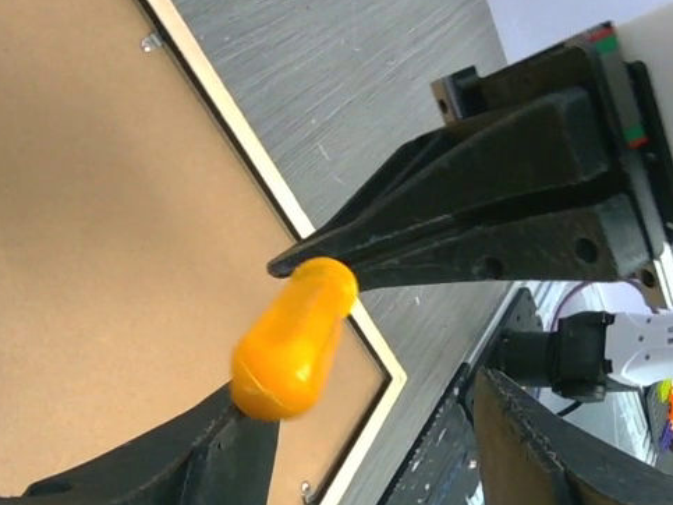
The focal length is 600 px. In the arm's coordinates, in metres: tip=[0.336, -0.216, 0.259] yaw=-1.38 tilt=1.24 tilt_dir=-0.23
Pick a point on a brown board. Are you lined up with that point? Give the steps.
Brown board: pixel (42, 228)
Going straight down, the gripper lands at: (19, 383)
Error right in the picture ≈ 0.002 m
Error up in the picture ≈ 0.080 m
Picture right, in the arm's axes = (cos(yaw), sin(yaw)) = (cos(-1.38), sin(-1.38)) = (0.190, -0.982)
Picture up, in the arm's axes = (-sin(yaw), cos(yaw)) = (0.982, 0.190)
Move = error right × picture right + error up × picture up = 0.002 × (0.190, -0.982) + 0.080 × (0.982, 0.190) = (0.079, 0.013) m
Goal = tip + move = (0.336, -0.216) + (0.079, 0.013) = (0.415, -0.203) m
Distance to move = √(0.079² + 0.013²) = 0.080 m
Lined up (within 0.02 m)? 0.080 ≥ 0.02, so no
